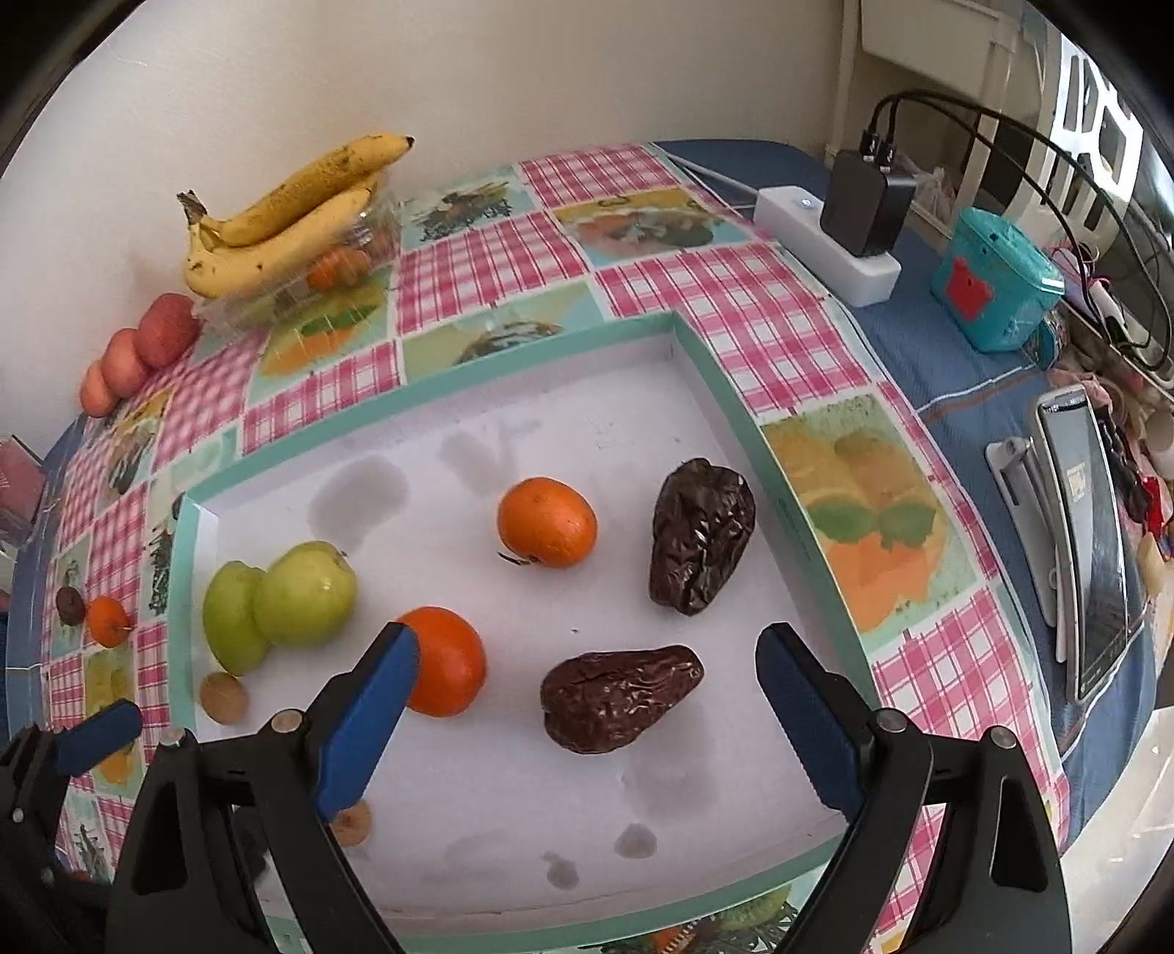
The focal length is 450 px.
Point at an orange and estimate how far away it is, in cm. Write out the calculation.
Location: (548, 525)
Edge pixels: (498, 508), (596, 535)
Size in the image = √((596 − 498)² + (535 − 508)²) = 102 px
Actual size ≈ 3.6 cm
Depth = focal length × actual size ÷ size in the image = 450 × 3.6 ÷ 102 = 15.9 cm
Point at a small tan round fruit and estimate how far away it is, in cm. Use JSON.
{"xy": [221, 693], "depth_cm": 14.3}
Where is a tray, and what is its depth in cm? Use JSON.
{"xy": [491, 849], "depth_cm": 13.1}
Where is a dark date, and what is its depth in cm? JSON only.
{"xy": [601, 700], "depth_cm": 12.7}
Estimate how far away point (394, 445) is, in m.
0.212
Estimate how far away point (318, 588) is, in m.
0.148
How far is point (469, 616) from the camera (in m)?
0.172
